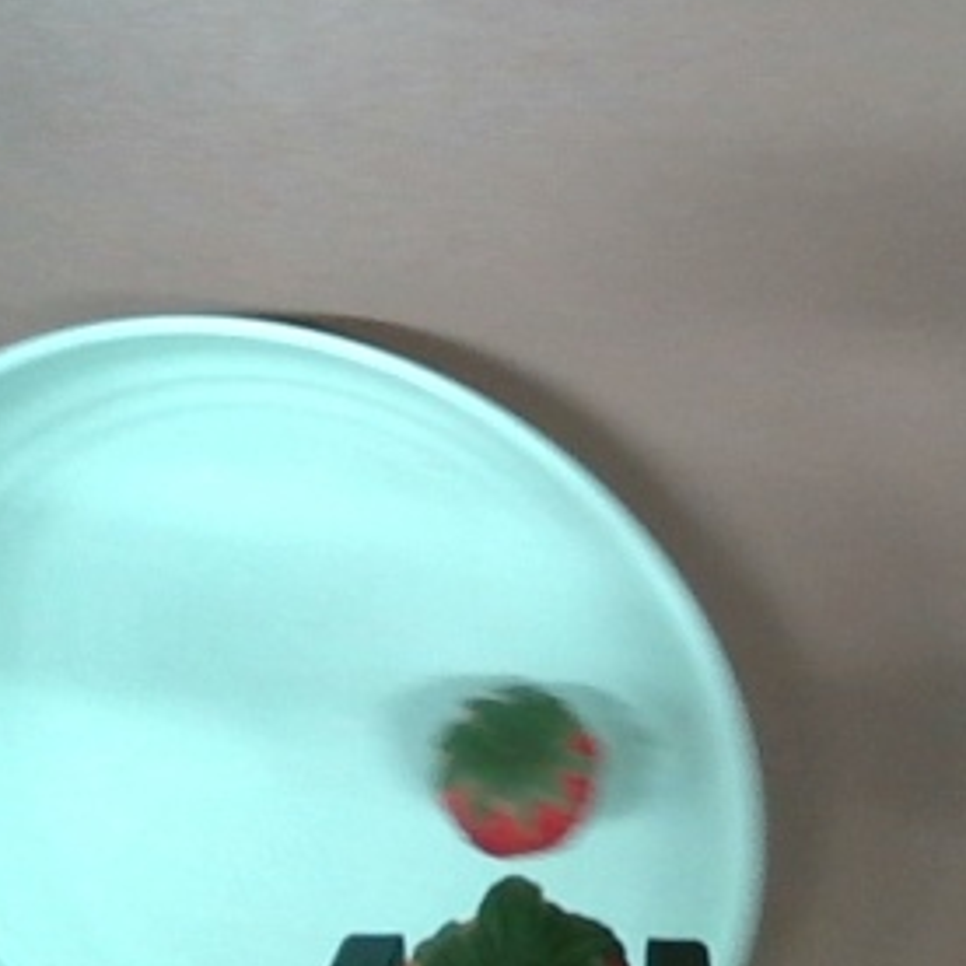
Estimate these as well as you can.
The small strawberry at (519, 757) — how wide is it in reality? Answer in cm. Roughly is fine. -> 3 cm
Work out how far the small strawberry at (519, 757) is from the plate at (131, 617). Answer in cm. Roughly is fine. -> 9 cm
